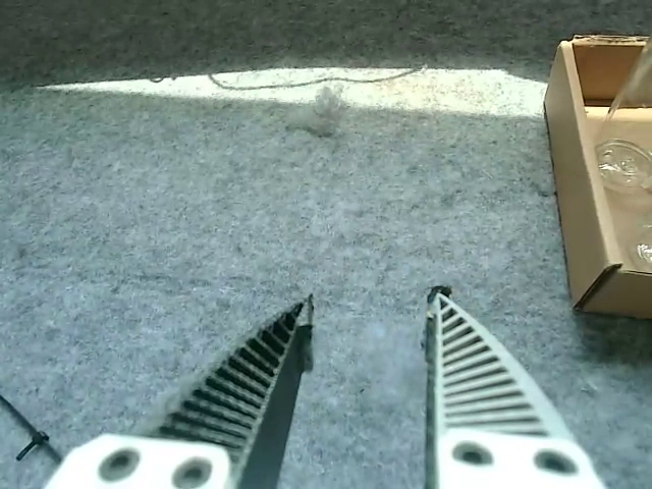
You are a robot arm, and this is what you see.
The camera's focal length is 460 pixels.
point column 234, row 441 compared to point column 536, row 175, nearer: point column 234, row 441
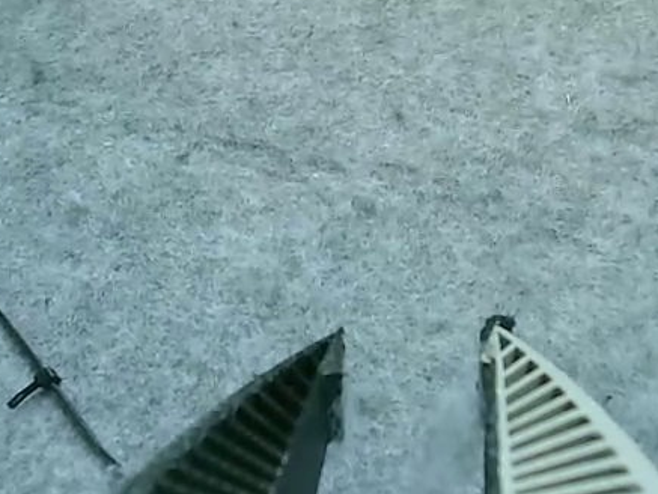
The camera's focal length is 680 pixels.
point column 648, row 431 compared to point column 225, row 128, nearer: point column 648, row 431
